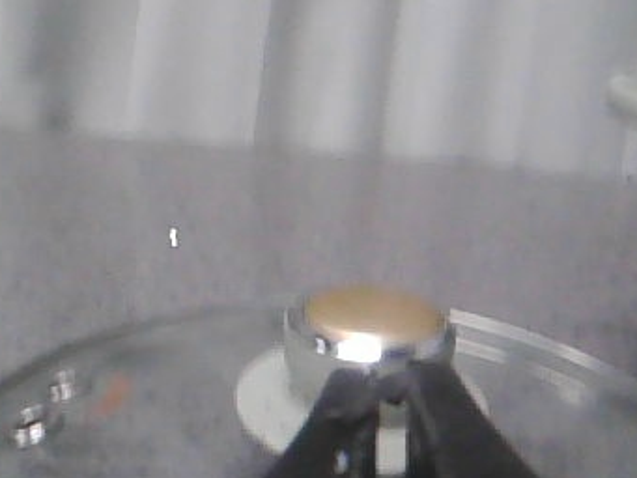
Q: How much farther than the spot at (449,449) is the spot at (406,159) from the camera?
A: 578 millimetres
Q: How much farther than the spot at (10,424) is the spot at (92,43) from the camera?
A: 356 millimetres
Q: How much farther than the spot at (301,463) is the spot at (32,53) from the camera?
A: 568 millimetres
